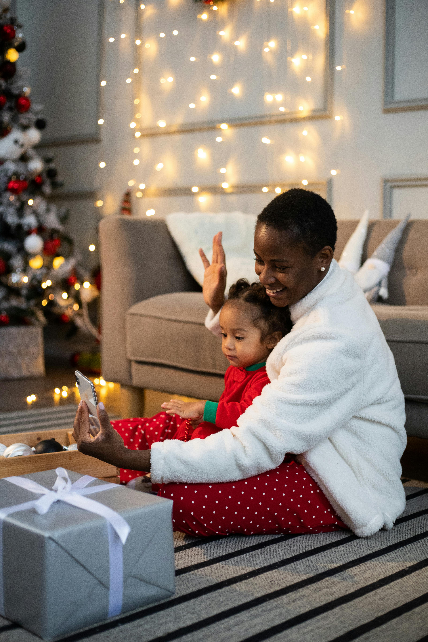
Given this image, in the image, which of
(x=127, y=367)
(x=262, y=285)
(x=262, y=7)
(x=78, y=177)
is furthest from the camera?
(x=78, y=177)

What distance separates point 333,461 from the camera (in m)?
1.19

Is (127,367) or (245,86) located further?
(245,86)

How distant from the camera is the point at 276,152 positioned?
3.00 meters

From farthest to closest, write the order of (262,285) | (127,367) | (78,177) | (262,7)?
1. (78,177)
2. (262,7)
3. (127,367)
4. (262,285)

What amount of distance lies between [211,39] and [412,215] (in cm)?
140

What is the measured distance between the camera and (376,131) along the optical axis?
2688mm

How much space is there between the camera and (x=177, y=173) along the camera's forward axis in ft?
11.1

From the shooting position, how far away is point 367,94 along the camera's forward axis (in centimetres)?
270

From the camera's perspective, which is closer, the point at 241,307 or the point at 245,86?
the point at 241,307

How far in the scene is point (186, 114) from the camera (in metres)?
3.31

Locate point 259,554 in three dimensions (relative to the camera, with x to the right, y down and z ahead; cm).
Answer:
(8, 42, 112)

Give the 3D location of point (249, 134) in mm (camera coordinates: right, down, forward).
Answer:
(175, -920, 3090)

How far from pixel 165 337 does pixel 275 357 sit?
2.72 ft

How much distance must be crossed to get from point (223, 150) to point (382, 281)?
146 cm

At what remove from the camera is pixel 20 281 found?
126 inches

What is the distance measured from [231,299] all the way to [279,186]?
5.71 feet

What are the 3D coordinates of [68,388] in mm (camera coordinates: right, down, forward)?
(-680, 314, 2928)

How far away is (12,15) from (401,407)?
374 cm

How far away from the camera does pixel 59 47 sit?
3.84 m

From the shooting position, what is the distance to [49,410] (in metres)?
2.42

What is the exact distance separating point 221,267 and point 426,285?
809 mm

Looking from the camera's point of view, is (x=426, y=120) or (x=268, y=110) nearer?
(x=426, y=120)
